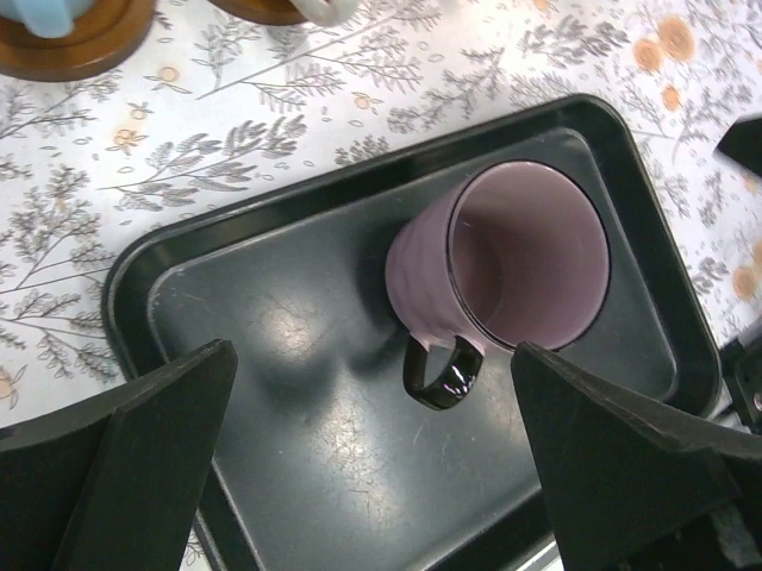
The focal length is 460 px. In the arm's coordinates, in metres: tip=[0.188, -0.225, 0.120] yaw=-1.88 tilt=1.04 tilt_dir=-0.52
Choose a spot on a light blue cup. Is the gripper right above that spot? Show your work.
Light blue cup: pixel (49, 18)
Where the gripper would land: (306, 350)
Error right in the image ≈ -0.120 m
Error up in the image ≈ 0.138 m
Image right, in the arm's axes = (cos(yaw), sin(yaw)) = (cos(-1.88), sin(-1.88)) = (-0.304, -0.953)
Image up, in the arm's axes = (-sin(yaw), cos(yaw)) = (0.953, -0.304)
Move = error right × image right + error up × image up = -0.120 × (-0.304, -0.953) + 0.138 × (0.953, -0.304) = (0.168, 0.072) m
Target = tip + move = (0.188, -0.225) + (0.168, 0.072) = (0.356, -0.153) m
Distance to move = √(0.168² + 0.072²) = 0.183 m
Lined up (within 0.02 m)? 0.183 ≥ 0.02, so no
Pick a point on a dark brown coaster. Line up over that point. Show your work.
Dark brown coaster: pixel (112, 29)
Where the gripper would land: (306, 350)
Error right in the image ≈ -0.102 m
Error up in the image ≈ 0.156 m
Image right, in the arm's axes = (cos(yaw), sin(yaw)) = (cos(-1.88), sin(-1.88)) = (-0.304, -0.953)
Image up, in the arm's axes = (-sin(yaw), cos(yaw)) = (0.953, -0.304)
Move = error right × image right + error up × image up = -0.102 × (-0.304, -0.953) + 0.156 × (0.953, -0.304) = (0.180, 0.050) m
Target = tip + move = (0.188, -0.225) + (0.180, 0.050) = (0.368, -0.175) m
Distance to move = √(0.180² + 0.050²) = 0.187 m
Lined up already (within 0.02 m)? 0.187 ≥ 0.02, so no
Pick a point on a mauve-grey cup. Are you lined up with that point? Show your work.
Mauve-grey cup: pixel (498, 267)
Where the gripper would land: (306, 350)
Error right in the image ≈ 0.119 m
Error up in the image ≈ 0.053 m
Image right, in the arm's axes = (cos(yaw), sin(yaw)) = (cos(-1.88), sin(-1.88)) = (-0.304, -0.953)
Image up, in the arm's axes = (-sin(yaw), cos(yaw)) = (0.953, -0.304)
Move = error right × image right + error up × image up = 0.119 × (-0.304, -0.953) + 0.053 × (0.953, -0.304) = (0.014, -0.130) m
Target = tip + move = (0.188, -0.225) + (0.014, -0.130) = (0.202, -0.355) m
Distance to move = √(0.014² + (-0.130)²) = 0.131 m
Lined up (within 0.02 m)? 0.131 ≥ 0.02, so no
